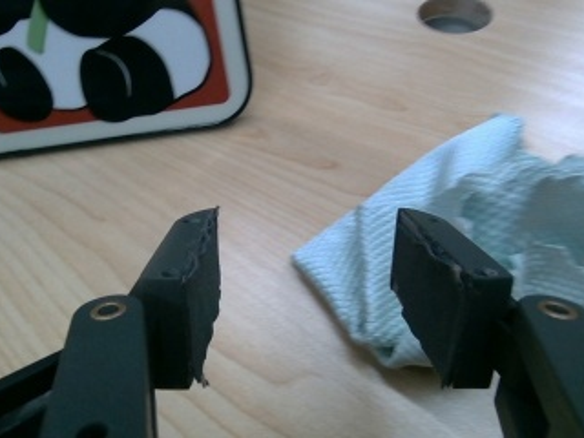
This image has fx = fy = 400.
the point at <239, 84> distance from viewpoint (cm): 22.1
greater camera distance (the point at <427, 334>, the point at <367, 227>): point at <367, 227>
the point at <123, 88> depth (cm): 21.7
